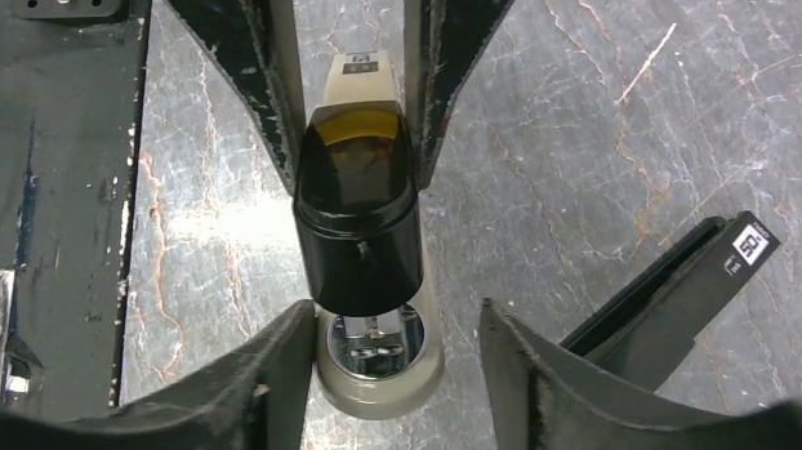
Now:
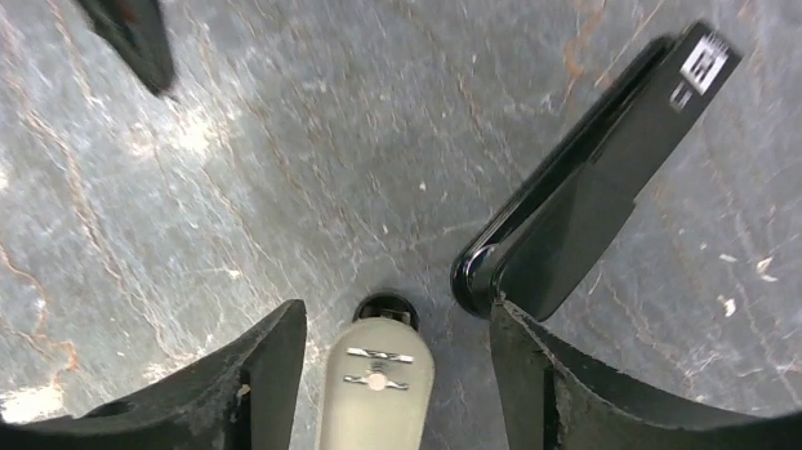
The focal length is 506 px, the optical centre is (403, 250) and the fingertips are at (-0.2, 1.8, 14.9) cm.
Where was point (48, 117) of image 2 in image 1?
[224, 200]
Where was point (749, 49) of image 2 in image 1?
[783, 238]
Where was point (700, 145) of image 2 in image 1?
[743, 306]
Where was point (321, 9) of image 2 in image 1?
[450, 156]
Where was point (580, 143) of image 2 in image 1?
[646, 289]
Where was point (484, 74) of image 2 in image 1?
[570, 223]
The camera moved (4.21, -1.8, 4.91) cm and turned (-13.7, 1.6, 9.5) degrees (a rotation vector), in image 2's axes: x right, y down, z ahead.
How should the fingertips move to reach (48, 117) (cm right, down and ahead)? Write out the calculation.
In image 1: (224, 200)
Lens distortion: small
Without the rotation = (224, 200) rotated by (13.7, -1.6, -9.5) degrees = (182, 106)
Shift in x = 182 - 48 = 134 px
Pixels from centre = 182 - 403 = -221 px
Depth = (focal length * move right - pixels from centre * move ahead) / shift = (506 * 4.21 - (-221) * 4.91) / 134 = (2130.26 - (-1085.11)) / 134 = 3215.37 / 134 = 24.0 cm
Right of the camera ~ -17.1 cm
Down from the camera ~ -6.4 cm
Offset = (right, down, depth) - fingertips = (-17.1, -6.4, 24.0) - (-0.2, 1.8, 14.9) = (-16.9, -8.2, 9.1) cm
Between the fingers? no
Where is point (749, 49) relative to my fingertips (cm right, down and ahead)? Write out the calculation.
In image 1: (783, 238)
Lens distortion: small, but the parallax is too slight for a reliable depth
Depth by eye ~ 23.1 cm
Right of the camera ~ 16.0 cm
Down from the camera ~ -9.3 cm
Offset = (right, down, depth) - fingertips = (16.0, -9.3, 23.1) - (-0.2, 1.8, 14.9) = (16.2, -11.1, 8.2) cm
Between the fingers? no
